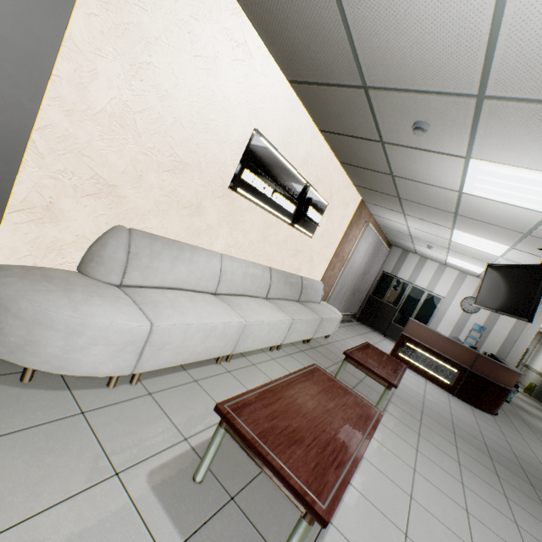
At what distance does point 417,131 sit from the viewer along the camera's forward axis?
2828 mm

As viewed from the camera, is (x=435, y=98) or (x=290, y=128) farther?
(x=290, y=128)

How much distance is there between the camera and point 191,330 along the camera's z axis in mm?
2410

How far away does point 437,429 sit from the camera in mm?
4168

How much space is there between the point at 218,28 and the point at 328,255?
4.77 metres

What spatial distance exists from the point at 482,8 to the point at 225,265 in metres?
2.99

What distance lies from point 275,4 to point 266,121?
3.59 feet

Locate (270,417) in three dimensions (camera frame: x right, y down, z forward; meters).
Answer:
(0.00, 0.94, 1.74)

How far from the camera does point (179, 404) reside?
226 centimetres

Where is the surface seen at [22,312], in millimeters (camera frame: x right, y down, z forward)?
(-1525, 257, 1663)

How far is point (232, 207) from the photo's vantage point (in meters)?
3.41

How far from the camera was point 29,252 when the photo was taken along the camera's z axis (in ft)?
6.67

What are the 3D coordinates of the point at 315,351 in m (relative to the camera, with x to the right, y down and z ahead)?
(0.83, 1.50, 5.04)

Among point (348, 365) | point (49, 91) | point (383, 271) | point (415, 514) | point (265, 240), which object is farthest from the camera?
point (383, 271)

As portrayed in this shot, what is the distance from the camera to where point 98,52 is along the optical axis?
185 cm

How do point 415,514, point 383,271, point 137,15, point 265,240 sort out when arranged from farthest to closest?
point 383,271 > point 265,240 > point 415,514 > point 137,15

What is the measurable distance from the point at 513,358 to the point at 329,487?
1031cm

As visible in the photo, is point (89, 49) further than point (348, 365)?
No

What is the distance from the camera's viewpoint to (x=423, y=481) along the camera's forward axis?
2.77 metres

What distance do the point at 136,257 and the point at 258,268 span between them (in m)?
1.98

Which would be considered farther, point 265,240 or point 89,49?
point 265,240

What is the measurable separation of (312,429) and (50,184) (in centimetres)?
252

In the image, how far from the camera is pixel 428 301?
943 centimetres
